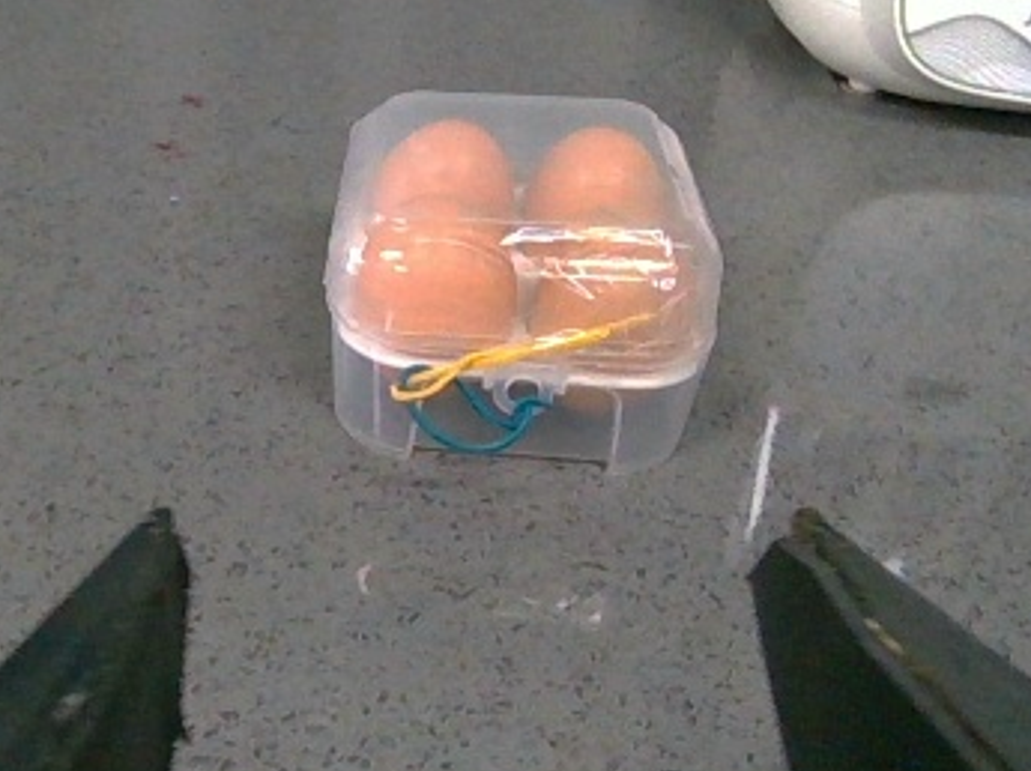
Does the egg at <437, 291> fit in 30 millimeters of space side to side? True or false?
false
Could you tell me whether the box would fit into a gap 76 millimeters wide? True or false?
false
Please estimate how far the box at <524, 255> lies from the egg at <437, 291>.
around 27 millimeters
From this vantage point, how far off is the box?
around 304 millimeters
